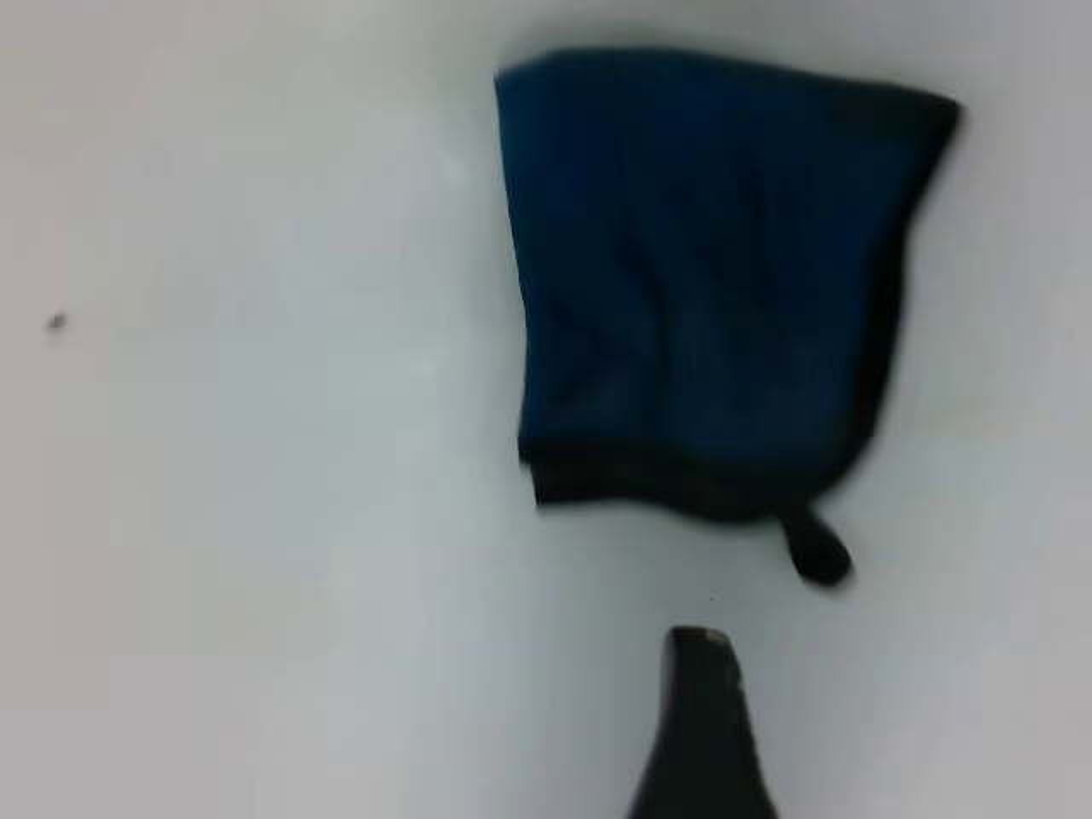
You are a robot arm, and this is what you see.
A grasp on the rag near (698, 290) requires a jaw opening of about 107 mm.
The camera sees the rag near (698, 290) at a depth of 269 mm.
